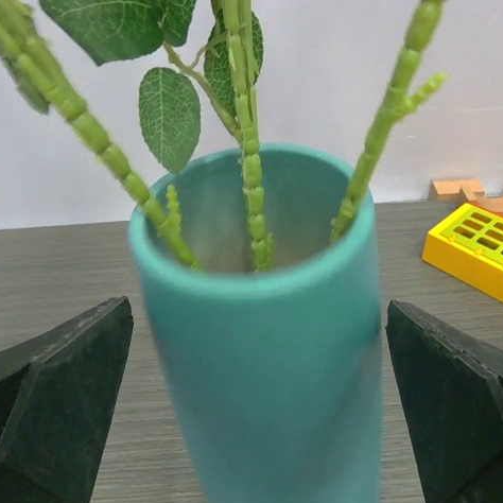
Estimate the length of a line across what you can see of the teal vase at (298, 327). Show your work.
True size ≈ 6.6 cm
Opposite edges: (154, 338), (380, 322)
Size in pixels = √((380 - 154)² + (338 - 322)²) = 227 px
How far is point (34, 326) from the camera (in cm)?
39.4
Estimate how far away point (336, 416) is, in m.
0.13
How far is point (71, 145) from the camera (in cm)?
46.4
